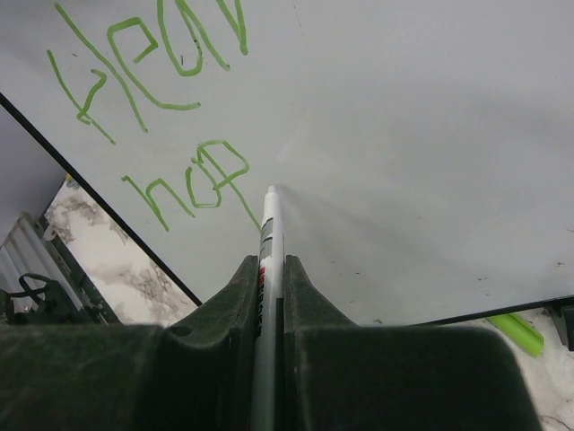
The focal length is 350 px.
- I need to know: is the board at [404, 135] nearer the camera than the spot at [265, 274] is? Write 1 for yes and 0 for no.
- 0
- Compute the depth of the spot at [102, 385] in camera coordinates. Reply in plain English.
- Somewhere near 32 millimeters.
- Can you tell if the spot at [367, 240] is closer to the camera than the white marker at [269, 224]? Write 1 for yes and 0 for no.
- 0
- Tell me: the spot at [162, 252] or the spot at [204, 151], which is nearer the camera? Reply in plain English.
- The spot at [204, 151] is nearer.
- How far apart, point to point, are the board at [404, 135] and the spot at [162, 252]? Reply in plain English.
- Just about 172 millimeters.
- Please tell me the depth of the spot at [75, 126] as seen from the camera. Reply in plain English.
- Estimated at 191 millimeters.
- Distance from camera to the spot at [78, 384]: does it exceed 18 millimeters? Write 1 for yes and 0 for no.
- 1
